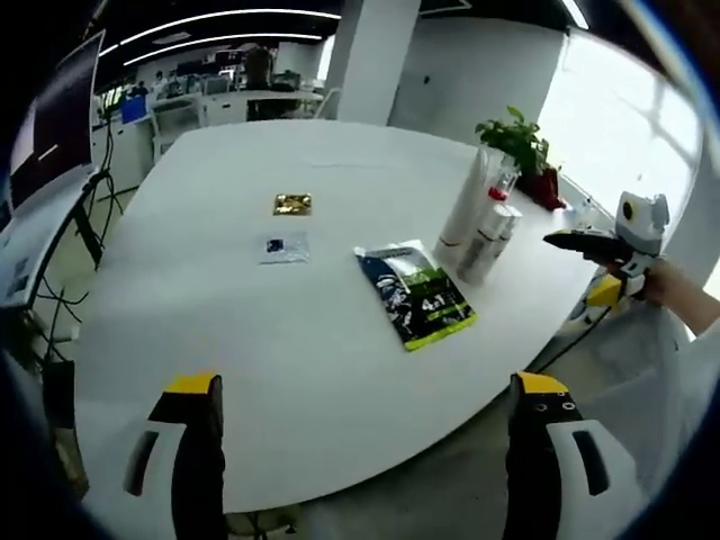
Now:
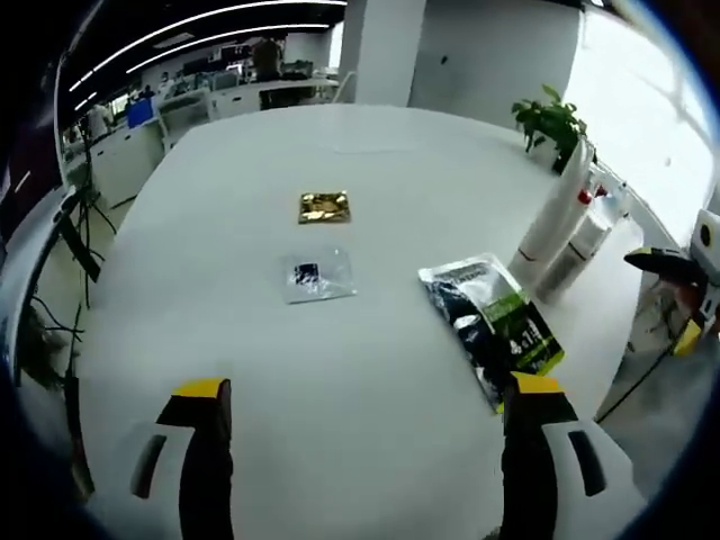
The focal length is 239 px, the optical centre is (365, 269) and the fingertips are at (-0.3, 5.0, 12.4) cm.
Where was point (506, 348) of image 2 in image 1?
[419, 304]
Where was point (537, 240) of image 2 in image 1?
[452, 228]
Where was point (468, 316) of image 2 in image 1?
[388, 279]
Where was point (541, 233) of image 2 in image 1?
[455, 222]
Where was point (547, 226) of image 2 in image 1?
[459, 216]
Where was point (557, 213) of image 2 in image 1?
[466, 205]
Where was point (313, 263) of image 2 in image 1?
[280, 239]
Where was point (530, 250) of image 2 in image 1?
[447, 237]
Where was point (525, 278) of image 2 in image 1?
[447, 260]
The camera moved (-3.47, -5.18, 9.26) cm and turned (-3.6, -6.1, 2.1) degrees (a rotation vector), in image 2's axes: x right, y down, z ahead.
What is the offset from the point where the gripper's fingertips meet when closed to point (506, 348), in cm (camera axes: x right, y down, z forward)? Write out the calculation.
Match in image 1: (419, 304)
Lens distortion: too large to triangulate
Depth ≈ 18.8 cm
Right of the camera ≈ 13.4 cm
Down from the camera ≈ 7.4 cm
From the fingertips = (right, down, depth) - fingertips = (13.4, 7.4, 18.8) - (-0.3, 5.0, 12.4) = (13.7, 2.4, 6.4) cm
Between the fingers? no
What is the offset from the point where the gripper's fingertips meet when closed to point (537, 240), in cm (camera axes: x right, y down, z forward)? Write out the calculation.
Match in image 1: (452, 228)
Lens distortion: too large to triangulate
Depth ≈ 21.4 cm
Right of the camera ≈ 19.1 cm
Down from the camera ≈ -3.3 cm
From the fingertips = (right, down, depth) - fingertips = (19.1, -3.3, 21.4) - (-0.3, 5.0, 12.4) = (19.4, -8.3, 9.0) cm
Between the fingers? no
